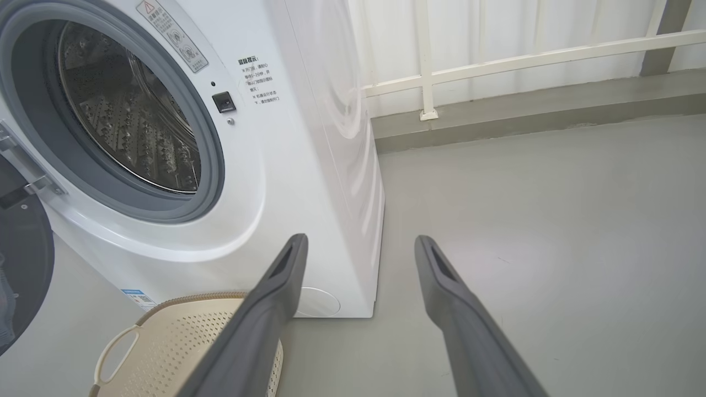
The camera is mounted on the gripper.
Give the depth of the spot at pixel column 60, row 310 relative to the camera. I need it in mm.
812 mm.
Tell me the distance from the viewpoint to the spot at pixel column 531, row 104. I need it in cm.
100.9 cm.
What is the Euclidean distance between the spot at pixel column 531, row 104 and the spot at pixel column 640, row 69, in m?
0.455 m.
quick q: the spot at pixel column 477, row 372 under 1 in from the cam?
No.
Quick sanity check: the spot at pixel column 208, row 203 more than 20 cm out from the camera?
Yes.
